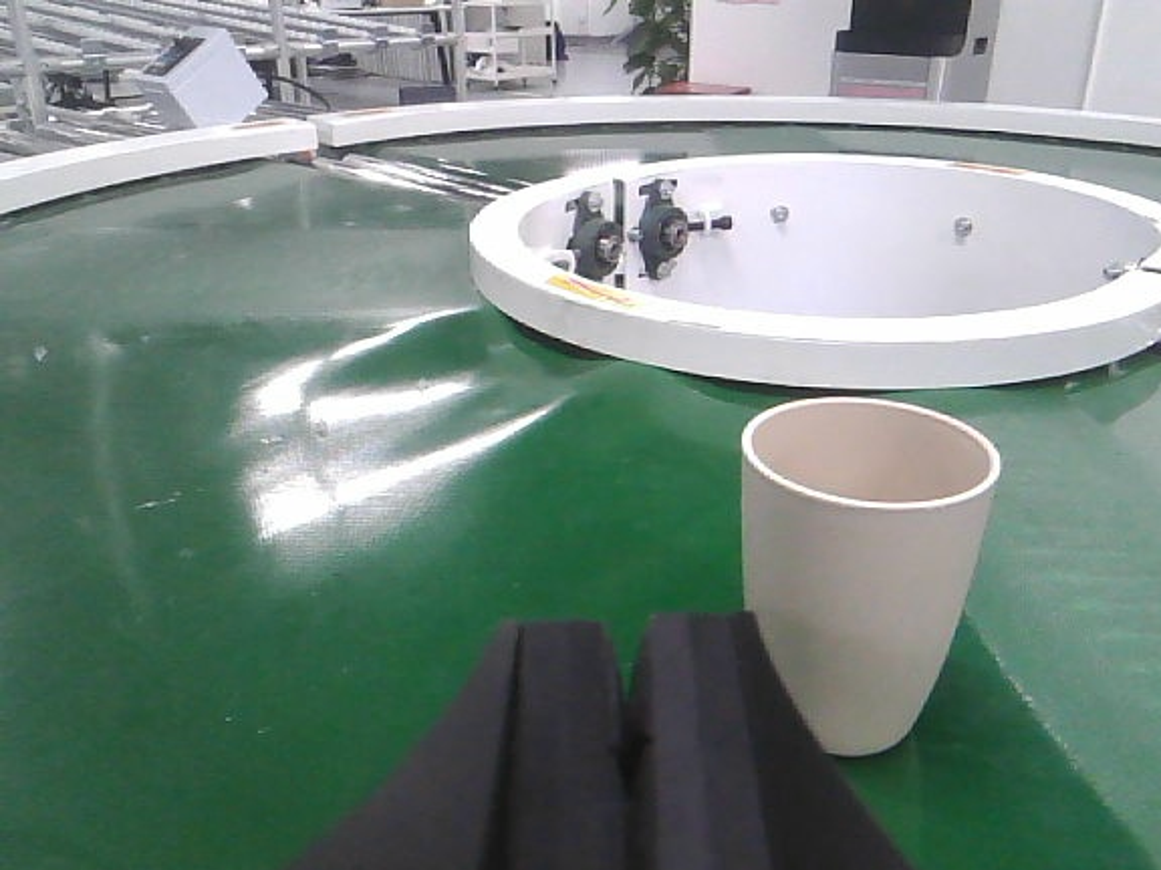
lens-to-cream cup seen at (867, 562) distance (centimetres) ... 28.4
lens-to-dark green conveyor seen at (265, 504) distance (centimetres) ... 47.4
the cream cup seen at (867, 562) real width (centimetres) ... 6.9
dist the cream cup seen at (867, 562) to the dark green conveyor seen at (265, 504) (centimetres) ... 30.5
